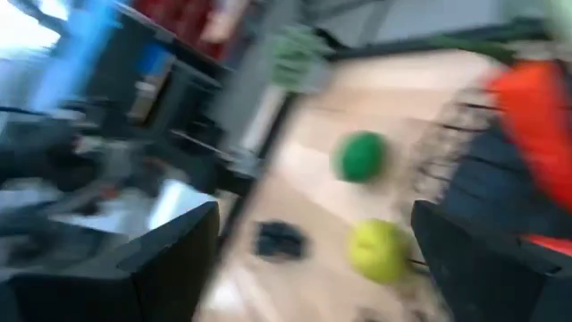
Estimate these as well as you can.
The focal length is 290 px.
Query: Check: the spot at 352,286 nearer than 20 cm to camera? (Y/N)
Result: N.
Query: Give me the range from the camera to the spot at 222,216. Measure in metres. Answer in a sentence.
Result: The z-distance from the camera to the spot at 222,216 is 0.793 m.
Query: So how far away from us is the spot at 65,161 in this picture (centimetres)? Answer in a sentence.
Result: The spot at 65,161 appears at a camera distance of 32.7 cm.
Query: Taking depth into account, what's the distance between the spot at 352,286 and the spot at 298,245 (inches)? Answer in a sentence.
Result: The Euclidean distance from the spot at 352,286 to the spot at 298,245 measures 5.0 in.
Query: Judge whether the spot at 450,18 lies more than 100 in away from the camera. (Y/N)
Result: N.
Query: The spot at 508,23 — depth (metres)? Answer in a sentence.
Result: In this image, the depth of the spot at 508,23 is roughly 0.349 m.
